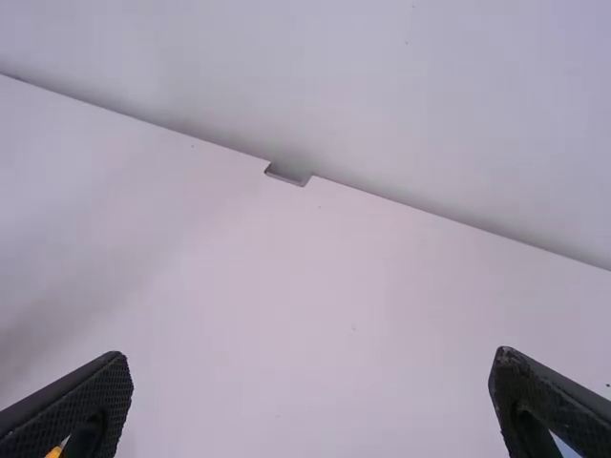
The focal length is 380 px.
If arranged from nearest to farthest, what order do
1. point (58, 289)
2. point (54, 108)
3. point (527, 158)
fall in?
1. point (58, 289)
2. point (527, 158)
3. point (54, 108)

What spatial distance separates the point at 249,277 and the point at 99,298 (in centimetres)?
15.5

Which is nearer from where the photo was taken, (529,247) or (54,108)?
(529,247)

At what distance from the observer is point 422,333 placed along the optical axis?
38.4 centimetres

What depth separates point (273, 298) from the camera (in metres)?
0.40

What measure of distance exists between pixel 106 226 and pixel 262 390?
275 millimetres

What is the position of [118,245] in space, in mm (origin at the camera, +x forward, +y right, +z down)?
(430, -217, 14)

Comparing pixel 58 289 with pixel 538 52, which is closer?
pixel 538 52

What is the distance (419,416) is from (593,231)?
32.4 cm

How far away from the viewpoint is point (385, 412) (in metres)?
0.33

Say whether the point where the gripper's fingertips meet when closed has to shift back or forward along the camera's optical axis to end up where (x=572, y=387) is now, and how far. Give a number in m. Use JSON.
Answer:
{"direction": "back", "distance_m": 0.025}

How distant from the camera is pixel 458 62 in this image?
15.12 inches

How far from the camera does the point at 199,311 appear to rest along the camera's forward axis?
38.2cm

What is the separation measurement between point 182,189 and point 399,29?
32.5 cm

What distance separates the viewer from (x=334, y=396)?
0.34 meters

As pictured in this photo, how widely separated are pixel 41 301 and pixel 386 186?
1.421ft

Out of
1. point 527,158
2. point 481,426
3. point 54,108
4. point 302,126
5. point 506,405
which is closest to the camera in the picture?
point 506,405

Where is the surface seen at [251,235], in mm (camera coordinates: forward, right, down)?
(456, -67, 2)

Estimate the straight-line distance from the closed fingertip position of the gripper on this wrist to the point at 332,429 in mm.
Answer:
259

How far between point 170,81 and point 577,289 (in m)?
0.61

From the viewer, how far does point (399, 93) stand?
43.1 centimetres

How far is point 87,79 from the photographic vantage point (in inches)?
24.48

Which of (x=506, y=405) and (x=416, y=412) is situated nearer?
(x=506, y=405)

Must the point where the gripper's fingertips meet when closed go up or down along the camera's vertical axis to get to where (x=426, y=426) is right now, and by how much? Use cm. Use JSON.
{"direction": "down", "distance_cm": 13.3}

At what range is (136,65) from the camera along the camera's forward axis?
21.95 inches

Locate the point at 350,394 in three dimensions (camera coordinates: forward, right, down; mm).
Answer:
(337, 40, 146)

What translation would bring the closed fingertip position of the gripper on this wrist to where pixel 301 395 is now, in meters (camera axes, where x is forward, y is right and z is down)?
(0.238, -0.006, 0.110)
